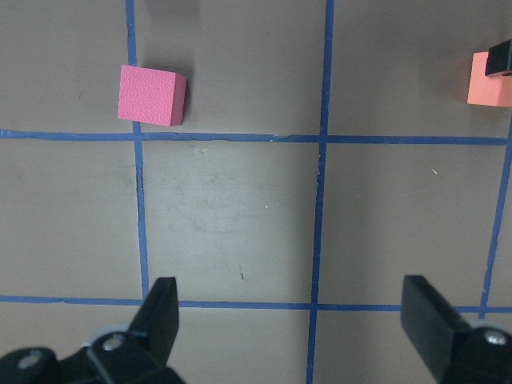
- If this photo were flipped top to bottom, which half would the pinkish-red block @ column 152, row 94 appear in, right or left? Answer in JSON.
- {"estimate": "left"}
- To guide a person at the camera from the pinkish-red block @ column 152, row 94 to the orange block @ column 488, row 91, do I say go right or left? Answer in JSON.
- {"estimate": "right"}
